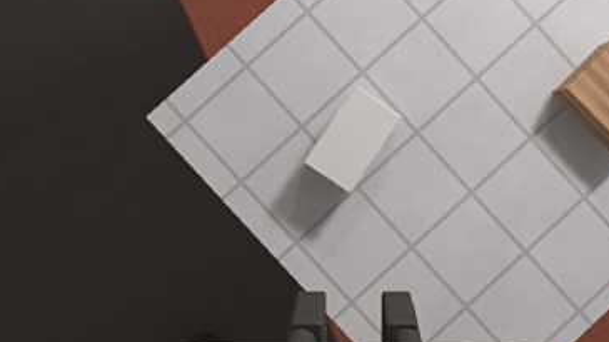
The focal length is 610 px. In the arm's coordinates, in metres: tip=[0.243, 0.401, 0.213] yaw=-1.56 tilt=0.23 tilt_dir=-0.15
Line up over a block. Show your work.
Block: at (352, 139)
Where the gripper would land: (339, 226)
Offset right in the picture ≈ 0.009 m
Offset up in the picture ≈ 0.058 m
Picture right, in the arm's axes = (cos(yaw), sin(yaw)) = (cos(-1.56), sin(-1.56)) = (0.011, -1.000)
Picture up, in the arm's axes = (-sin(yaw), cos(yaw)) = (1.000, 0.011)
Move = offset right × picture right + offset up × picture up = 0.009 × (0.011, -1.000) + 0.058 × (1.000, 0.011) = (0.058, -0.008) m
New position = tip + move = (0.243, 0.401) + (0.058, -0.008) = (0.301, 0.393) m
Length of the move = √(0.058² + (-0.008)²) = 0.059 m
Lined up before moving (within 0.02 m)? 0.059 ≥ 0.02, so no
